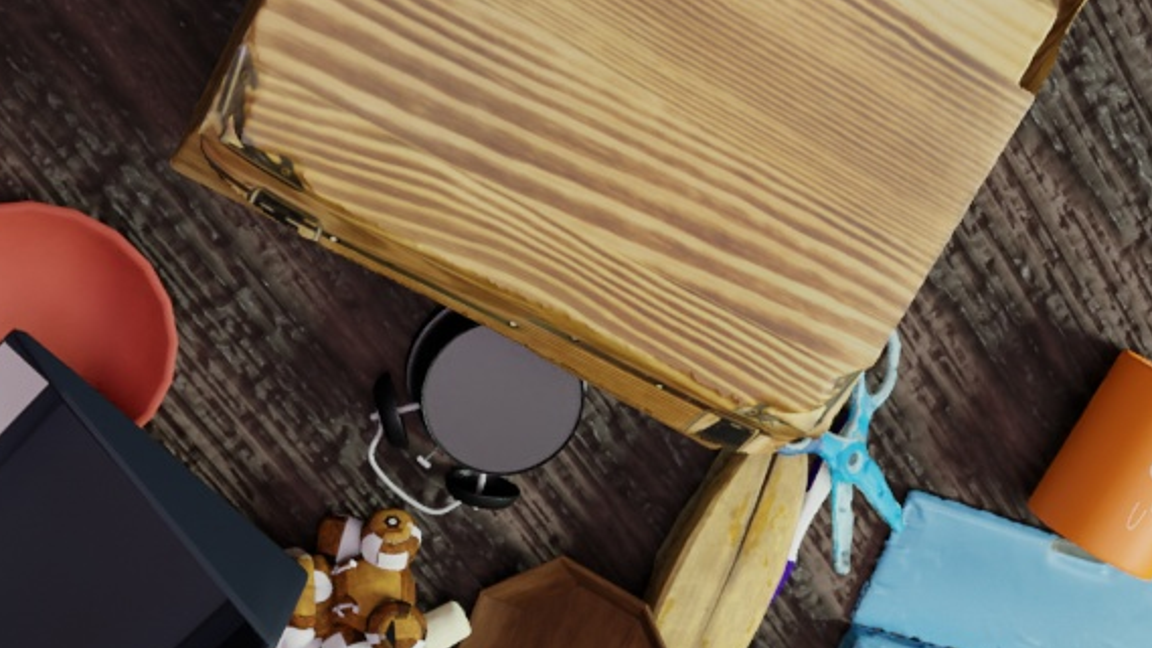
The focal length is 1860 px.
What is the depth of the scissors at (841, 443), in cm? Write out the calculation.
Opposite edges: (896, 334), (789, 562)
True size across the line of sight: about 12.7 cm
Size in pixels = sqrt((896 - 789)^2 + (562 - 334)^2) = 252 px
Distance = focal length * true size / size in pixels = 1860 * 12.7 / 252 = 93.7 cm
